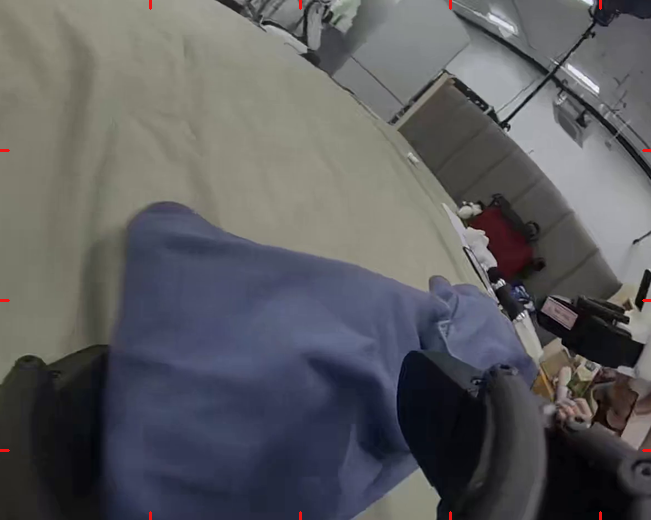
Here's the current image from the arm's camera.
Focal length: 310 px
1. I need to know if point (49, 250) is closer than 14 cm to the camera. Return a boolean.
True
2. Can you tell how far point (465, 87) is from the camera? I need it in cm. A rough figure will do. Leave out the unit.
390
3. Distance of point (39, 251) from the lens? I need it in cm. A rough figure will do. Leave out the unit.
9
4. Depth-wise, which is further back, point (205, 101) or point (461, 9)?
point (461, 9)
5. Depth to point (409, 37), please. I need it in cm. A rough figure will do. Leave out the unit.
272
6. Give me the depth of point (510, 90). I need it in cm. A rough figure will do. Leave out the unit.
576
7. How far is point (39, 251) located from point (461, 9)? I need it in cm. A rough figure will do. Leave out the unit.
1005
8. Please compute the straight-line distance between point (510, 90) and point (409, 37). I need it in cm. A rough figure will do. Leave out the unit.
476
